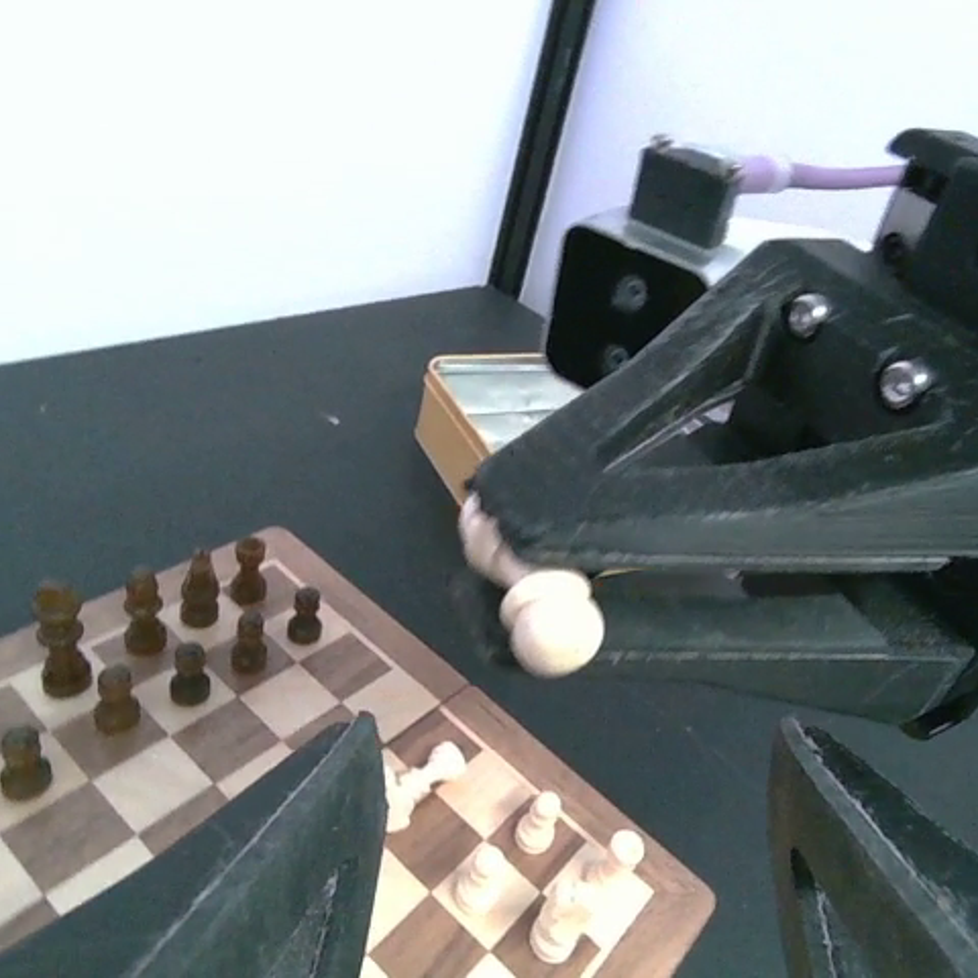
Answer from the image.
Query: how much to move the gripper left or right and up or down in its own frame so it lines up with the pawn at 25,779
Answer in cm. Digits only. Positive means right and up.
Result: [-19.5, -13.9]
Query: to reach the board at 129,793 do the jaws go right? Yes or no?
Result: no
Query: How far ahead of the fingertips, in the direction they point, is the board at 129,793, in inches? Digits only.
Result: 5.6
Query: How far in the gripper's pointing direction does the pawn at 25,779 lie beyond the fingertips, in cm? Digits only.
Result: 13.2
